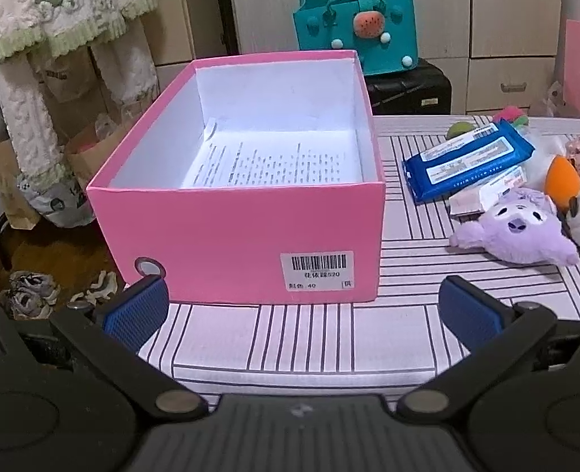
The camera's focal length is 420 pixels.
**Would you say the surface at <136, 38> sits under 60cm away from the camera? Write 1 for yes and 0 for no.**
0

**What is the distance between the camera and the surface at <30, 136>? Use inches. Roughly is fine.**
approximately 33in

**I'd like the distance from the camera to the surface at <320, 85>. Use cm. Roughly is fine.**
approximately 48cm

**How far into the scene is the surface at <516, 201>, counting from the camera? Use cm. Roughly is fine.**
approximately 33cm

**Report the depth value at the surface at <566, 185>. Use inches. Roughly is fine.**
approximately 13in

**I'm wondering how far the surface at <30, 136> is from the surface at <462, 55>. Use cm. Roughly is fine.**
approximately 122cm

